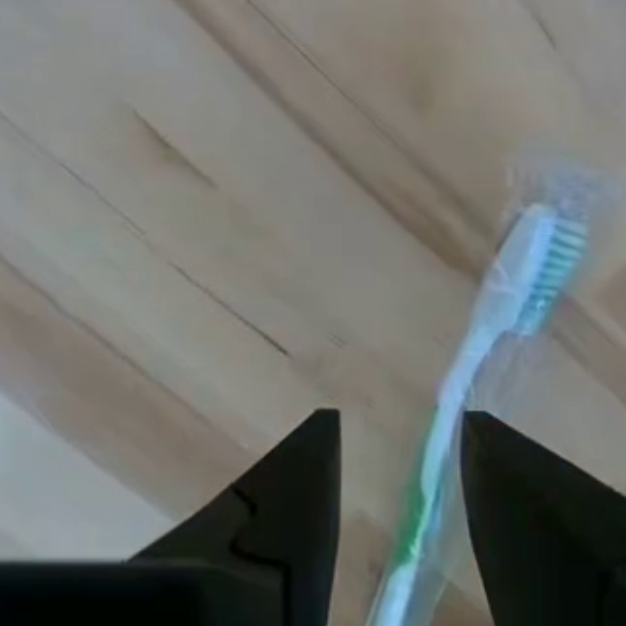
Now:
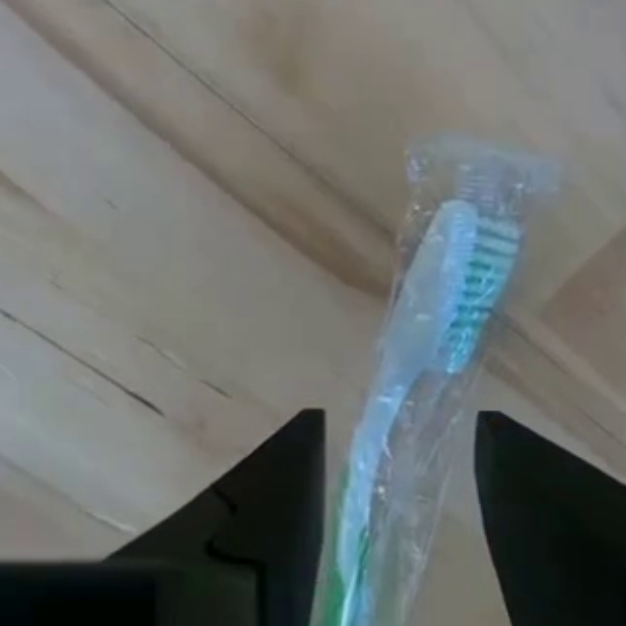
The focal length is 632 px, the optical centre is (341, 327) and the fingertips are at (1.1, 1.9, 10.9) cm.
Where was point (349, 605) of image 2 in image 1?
[427, 518]
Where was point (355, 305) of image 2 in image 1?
[450, 279]
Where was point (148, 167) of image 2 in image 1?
[301, 163]
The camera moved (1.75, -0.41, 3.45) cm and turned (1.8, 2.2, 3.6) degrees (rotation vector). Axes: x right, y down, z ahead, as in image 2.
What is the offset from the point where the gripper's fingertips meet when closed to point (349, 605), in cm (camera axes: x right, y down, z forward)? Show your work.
Match in image 1: (427, 518)
Lens distortion: small
Without the rotation = (427, 518) rotated by (-1.8, -2.2, -3.6) degrees = (416, 534)
Shift in y = 534 - 605 = -71 px
Pixels from centre = 534 - 327 = 207 px
Depth = (focal length * move down - pixels from centre * move ahead) / shift = (632 * (-0.41) - 207 * 3.45) / (-71) = (-259.12 - 714.15) / (-71) = -973.27 / (-71) = 13.7 cm
Right of the camera = (x - centre x) * depth / focal length = (349 - 341) * 13.7 / 632 = 0.2 cm
Down from the camera = (y - centre y) * depth / focal length = (605 - 327) * 13.7 / 632 = 6.0 cm
Offset = (right, down, depth) - fingertips = (0.2, 6.0, 13.7) - (1.1, 1.9, 10.9) = (-0.9, 4.1, 2.8) cm
If I closed now, would that point be between the fingertips? no
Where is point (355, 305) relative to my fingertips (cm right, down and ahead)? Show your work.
Match in image 1: (450, 279)
Lens distortion: small
Without the rotation = (450, 279) rotated by (-1.8, -2.2, -3.6) degrees = (422, 293)
Shift in x = 422 - 355 = 67 px
Pixels from centre = 422 - 341 = 81 px
Depth = (focal length * move right - pixels from centre * move ahead) / shift = (632 * 1.75 - 81 * 3.45) / 67 = (1106 - 279.45) / 67 = 826.55 / 67 = 12.3 cm
Right of the camera = (x - centre x) * depth / focal length = (355 - 341) * 12.3 / 632 = 0.3 cm
Down from the camera = (y - centre y) * depth / focal length = (305 - 327) * 12.3 / 632 = -0.4 cm
Offset = (right, down, depth) - fingertips = (0.3, -0.4, 12.3) - (1.1, 1.9, 10.9) = (-0.8, -2.3, 1.4) cm
If I closed now, would that point be between the fingertips? no
